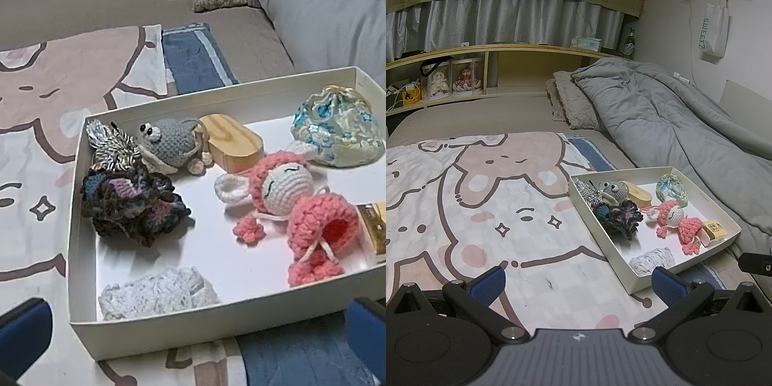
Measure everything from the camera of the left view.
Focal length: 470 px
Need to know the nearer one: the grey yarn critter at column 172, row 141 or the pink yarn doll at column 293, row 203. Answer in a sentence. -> Of the pink yarn doll at column 293, row 203 and the grey yarn critter at column 172, row 141, the one nearer the lens is the pink yarn doll.
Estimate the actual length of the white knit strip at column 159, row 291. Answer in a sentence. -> The longest measurement of the white knit strip at column 159, row 291 is around 78 mm.
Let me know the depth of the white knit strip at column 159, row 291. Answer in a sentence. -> The white knit strip at column 159, row 291 is at a depth of 305 mm.
